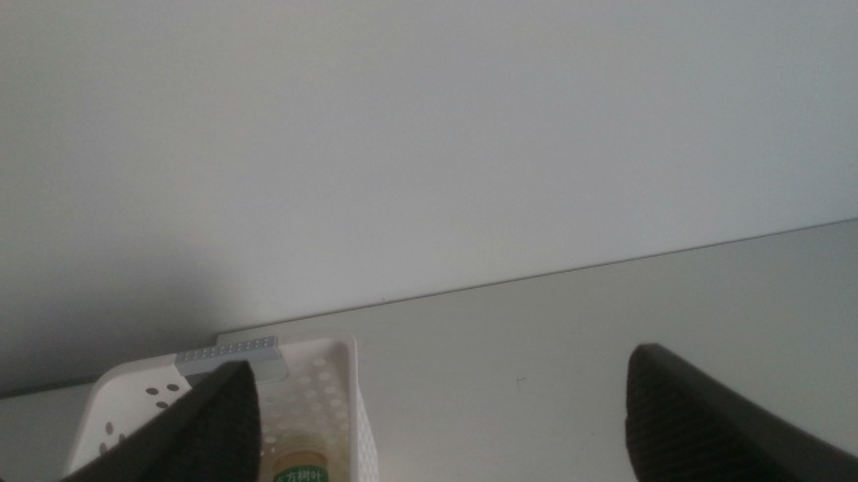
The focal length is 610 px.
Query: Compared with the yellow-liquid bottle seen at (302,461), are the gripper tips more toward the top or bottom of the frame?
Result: The gripper tips are nearer the top of the frame than the yellow-liquid bottle seen at (302,461).
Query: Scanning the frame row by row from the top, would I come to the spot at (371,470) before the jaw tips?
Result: No.
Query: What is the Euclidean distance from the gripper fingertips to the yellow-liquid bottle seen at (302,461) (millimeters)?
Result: 394 mm away.
